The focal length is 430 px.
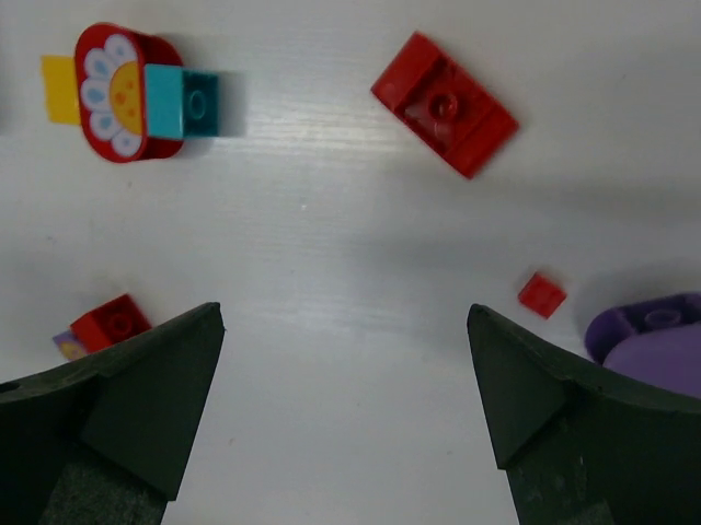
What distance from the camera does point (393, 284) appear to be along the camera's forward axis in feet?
0.750

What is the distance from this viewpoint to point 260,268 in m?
0.245

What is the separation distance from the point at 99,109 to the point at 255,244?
0.100 meters

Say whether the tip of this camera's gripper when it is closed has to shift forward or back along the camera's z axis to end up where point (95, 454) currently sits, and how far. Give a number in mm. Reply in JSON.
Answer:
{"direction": "back", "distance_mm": 70}

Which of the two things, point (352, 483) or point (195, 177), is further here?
point (352, 483)

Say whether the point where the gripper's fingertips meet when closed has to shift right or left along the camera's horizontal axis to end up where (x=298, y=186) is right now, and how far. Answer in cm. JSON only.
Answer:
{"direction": "left", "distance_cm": 2.6}

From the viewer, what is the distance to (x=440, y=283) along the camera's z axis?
222 mm

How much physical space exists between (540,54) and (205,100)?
157mm

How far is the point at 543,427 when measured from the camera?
8.8cm

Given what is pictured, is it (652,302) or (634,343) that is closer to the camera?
(634,343)

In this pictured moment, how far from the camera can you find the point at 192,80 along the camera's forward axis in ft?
0.657

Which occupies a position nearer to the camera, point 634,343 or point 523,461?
point 523,461

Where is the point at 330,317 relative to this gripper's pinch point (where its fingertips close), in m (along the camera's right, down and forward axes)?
(-0.011, 0.014, 0.094)

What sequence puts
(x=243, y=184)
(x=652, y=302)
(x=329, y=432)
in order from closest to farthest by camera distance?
(x=652, y=302) < (x=243, y=184) < (x=329, y=432)

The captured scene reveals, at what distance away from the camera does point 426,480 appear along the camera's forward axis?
26.0 cm

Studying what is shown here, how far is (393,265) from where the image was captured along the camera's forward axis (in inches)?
8.88

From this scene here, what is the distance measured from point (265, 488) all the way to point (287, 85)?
0.259m

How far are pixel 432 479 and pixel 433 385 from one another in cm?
6.6

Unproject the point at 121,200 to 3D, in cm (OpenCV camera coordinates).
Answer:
(-14.3, -3.5, 25.4)

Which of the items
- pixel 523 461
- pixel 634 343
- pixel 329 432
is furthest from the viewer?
pixel 329 432

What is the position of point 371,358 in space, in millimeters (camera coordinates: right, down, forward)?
(7, 56, 244)

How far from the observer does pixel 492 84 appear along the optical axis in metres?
0.190

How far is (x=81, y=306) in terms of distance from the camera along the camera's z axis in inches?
11.25

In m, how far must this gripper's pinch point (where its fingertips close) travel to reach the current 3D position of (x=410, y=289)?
0.084

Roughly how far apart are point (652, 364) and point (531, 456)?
4.60 inches

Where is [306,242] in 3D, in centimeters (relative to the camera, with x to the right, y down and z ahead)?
(-2.9, -0.9, 23.4)

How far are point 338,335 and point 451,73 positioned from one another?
14.7 centimetres
